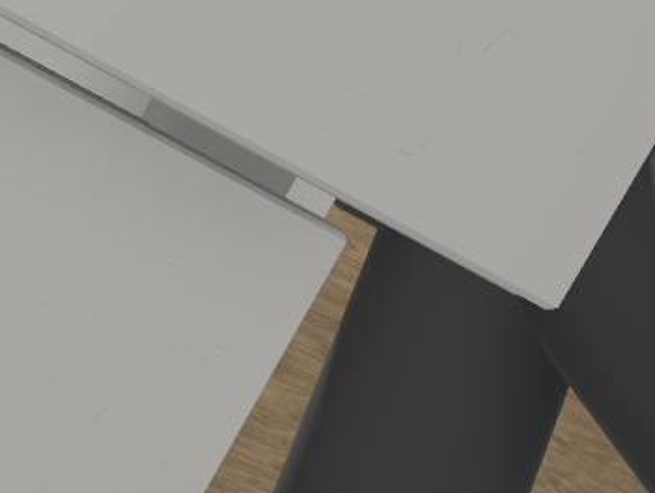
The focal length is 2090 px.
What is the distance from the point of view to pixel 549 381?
0.687 metres

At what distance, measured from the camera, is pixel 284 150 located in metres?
0.274

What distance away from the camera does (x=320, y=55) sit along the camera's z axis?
0.272m

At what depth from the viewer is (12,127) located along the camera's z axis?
0.389 meters

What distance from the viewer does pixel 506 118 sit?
278mm
